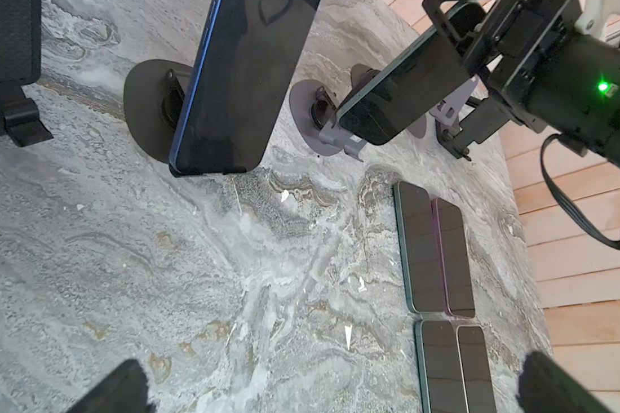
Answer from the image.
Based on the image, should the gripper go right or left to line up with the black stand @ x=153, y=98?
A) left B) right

A

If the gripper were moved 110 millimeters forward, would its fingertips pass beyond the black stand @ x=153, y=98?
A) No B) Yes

A

